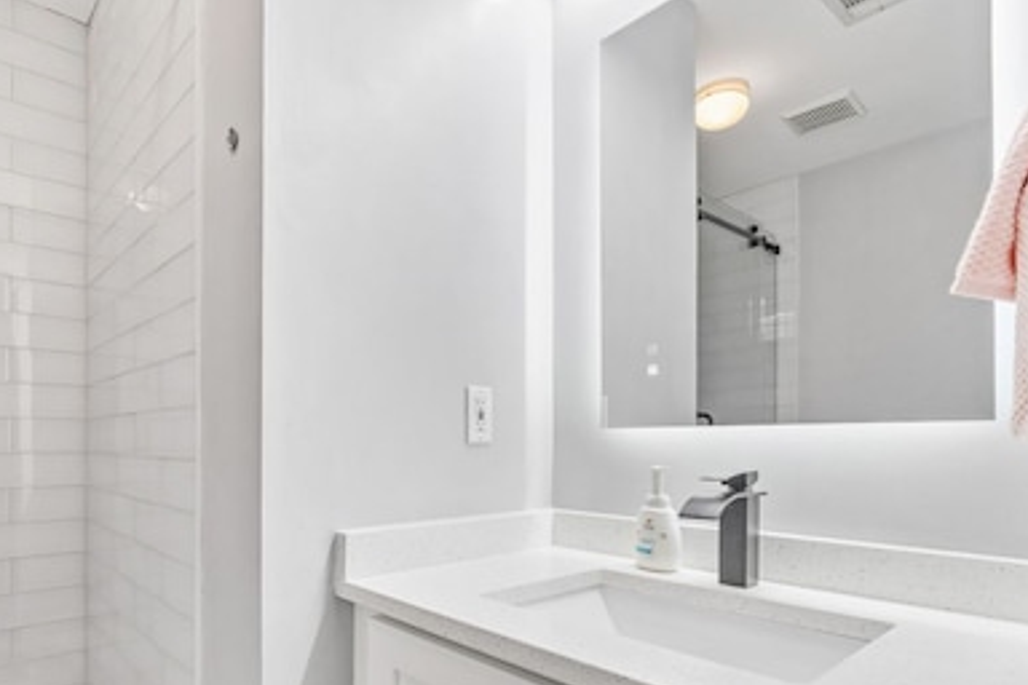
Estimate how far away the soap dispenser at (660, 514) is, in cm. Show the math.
Opposite edges: (658, 467), (657, 573)
Real size ~ 19.2 cm
Size in pixels = sqrt((658 - 657)**2 + (573 - 467)**2) = 106 px
Focal length ~ 650 px
Distance = focal length * real size / size in pixels = 650 * 19.2 / 106 = 117.7 cm
